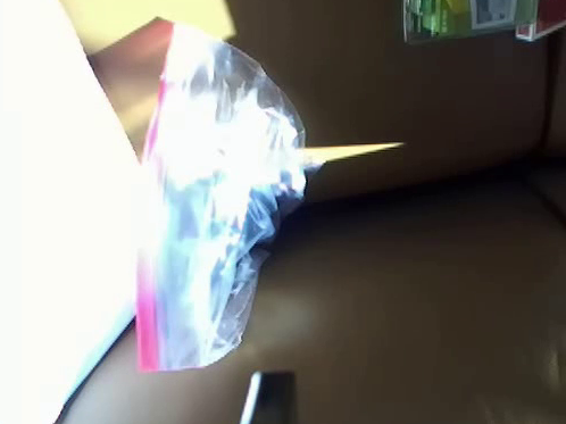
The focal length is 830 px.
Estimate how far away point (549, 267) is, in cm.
76.3
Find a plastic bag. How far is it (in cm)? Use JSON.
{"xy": [227, 136], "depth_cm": 67.6}
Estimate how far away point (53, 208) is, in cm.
61.0
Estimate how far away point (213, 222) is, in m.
0.673
